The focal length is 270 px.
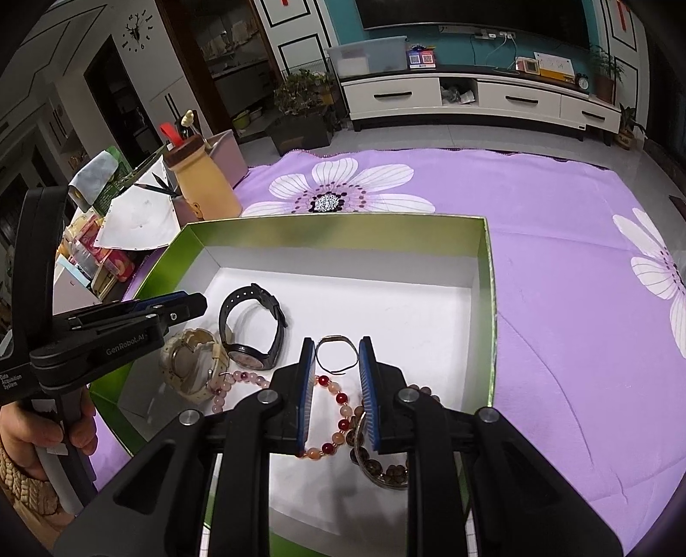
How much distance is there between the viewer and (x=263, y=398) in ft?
0.25

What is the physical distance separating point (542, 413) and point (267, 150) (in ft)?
6.91

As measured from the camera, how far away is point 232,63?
2.60 m

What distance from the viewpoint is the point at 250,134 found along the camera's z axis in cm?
232.6

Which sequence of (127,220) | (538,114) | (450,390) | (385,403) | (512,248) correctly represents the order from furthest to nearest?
(538,114), (127,220), (512,248), (450,390), (385,403)

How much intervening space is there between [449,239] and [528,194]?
193 mm

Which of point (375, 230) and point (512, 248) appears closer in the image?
point (375, 230)

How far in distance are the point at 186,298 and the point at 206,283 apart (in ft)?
0.36

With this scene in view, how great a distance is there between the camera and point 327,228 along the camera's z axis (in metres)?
0.19

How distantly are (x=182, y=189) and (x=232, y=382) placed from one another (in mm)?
273

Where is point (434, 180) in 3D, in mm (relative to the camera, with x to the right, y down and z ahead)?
(116, -124, 305)

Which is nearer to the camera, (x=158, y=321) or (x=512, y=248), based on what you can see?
(x=158, y=321)

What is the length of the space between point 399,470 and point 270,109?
380.8cm

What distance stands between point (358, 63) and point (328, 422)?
1750 mm

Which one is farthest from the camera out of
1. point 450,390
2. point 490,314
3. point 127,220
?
point 127,220

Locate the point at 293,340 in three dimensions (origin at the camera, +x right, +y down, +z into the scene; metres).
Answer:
(-0.040, 0.050, 0.208)

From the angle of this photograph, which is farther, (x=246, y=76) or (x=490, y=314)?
(x=246, y=76)

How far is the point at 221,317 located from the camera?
20.0 centimetres

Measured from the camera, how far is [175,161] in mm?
267

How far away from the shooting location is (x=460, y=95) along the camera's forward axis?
49.09 inches

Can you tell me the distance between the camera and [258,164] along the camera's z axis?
5.425 ft

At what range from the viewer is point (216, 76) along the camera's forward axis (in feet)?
6.54

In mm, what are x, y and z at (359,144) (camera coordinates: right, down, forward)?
(101, -806, 1451)
